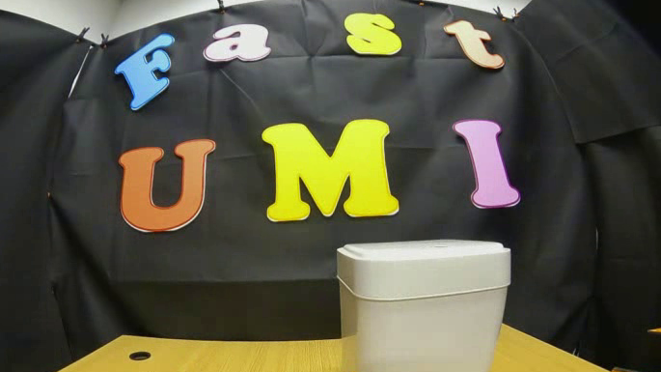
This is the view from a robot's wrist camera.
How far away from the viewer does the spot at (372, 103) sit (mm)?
869
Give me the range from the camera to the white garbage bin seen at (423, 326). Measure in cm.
25.4
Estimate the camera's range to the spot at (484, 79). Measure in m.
0.909
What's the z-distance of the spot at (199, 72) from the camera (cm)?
84.0
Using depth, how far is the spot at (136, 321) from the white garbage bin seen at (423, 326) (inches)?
28.4
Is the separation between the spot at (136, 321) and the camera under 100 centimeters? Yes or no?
Yes.
